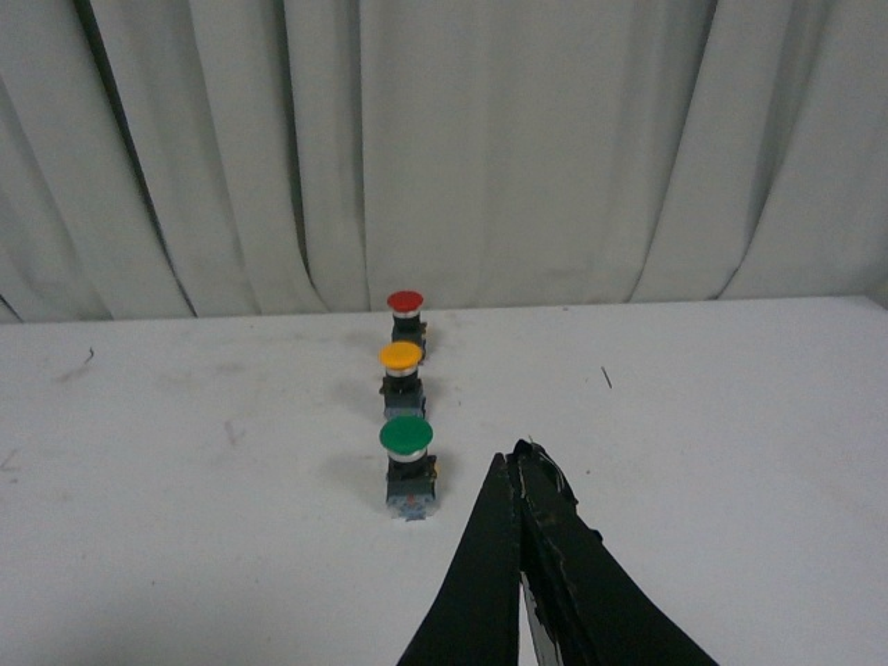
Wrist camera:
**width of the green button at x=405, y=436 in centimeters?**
3.6 centimeters

